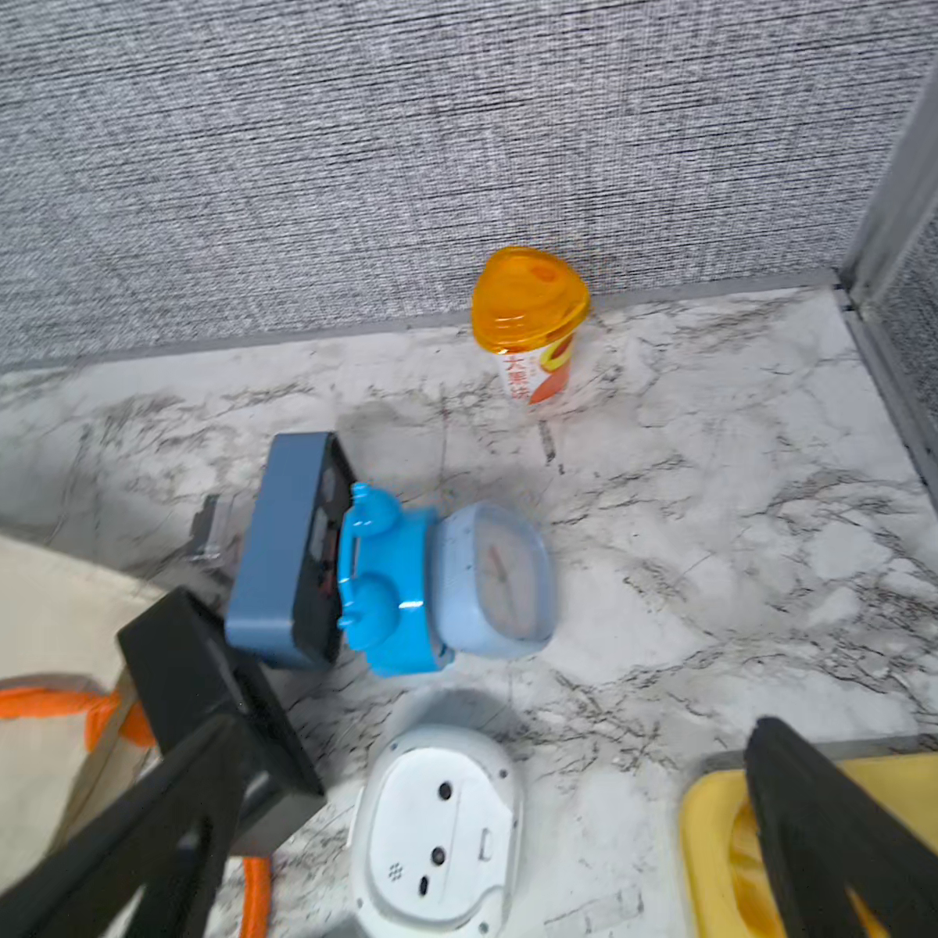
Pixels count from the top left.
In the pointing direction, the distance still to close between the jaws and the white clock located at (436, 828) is 122 mm.
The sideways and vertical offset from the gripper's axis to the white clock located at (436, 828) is 40 mm to the left and 229 mm down.
